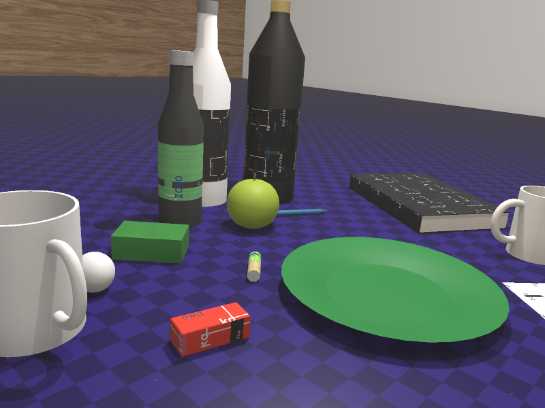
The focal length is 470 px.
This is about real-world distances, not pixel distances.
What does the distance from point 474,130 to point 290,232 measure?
1.426 metres

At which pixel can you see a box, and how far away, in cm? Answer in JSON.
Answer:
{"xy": [209, 328], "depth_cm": 38.5}

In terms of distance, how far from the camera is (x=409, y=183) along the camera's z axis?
85.6 centimetres

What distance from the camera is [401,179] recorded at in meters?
0.881

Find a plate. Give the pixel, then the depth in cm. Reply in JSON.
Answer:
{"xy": [395, 289], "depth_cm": 50.9}

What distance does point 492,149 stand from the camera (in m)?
1.435

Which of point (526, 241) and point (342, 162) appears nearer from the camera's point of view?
point (526, 241)

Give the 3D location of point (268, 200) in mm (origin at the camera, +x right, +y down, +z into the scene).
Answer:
(-6, -4, 632)

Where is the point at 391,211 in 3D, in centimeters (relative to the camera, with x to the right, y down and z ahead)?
(19.1, 1.1, 75.8)

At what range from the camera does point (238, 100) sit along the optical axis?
7.415 feet

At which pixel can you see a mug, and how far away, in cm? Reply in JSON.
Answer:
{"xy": [524, 225], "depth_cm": 61.3}

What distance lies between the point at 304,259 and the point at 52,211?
0.881ft

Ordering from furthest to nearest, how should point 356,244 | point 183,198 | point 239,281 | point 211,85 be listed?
point 211,85 → point 183,198 → point 356,244 → point 239,281

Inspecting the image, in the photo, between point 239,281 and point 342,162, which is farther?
point 342,162

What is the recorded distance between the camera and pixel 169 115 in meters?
0.605

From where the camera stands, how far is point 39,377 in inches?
13.67

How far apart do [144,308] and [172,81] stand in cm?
29.8

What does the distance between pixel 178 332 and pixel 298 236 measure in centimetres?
29.6

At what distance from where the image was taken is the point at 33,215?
0.420 m

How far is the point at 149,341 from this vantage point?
0.397 m
